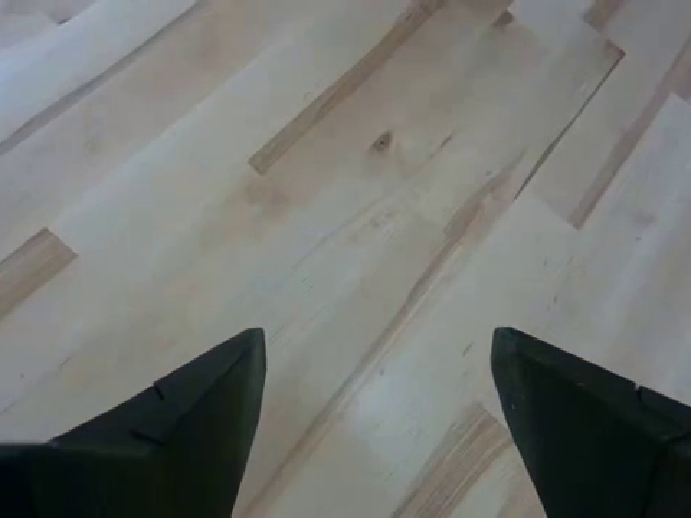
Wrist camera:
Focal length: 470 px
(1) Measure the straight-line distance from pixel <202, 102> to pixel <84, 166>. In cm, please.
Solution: Roughly 7.2 cm
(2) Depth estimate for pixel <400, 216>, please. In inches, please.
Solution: Roughly 10.6 in
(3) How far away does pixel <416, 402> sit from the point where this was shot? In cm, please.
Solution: Roughly 23.9 cm
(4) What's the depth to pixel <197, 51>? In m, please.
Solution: Roughly 0.275 m
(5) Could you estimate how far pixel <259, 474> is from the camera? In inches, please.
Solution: Roughly 8.4 in
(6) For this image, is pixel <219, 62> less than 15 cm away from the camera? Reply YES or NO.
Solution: NO
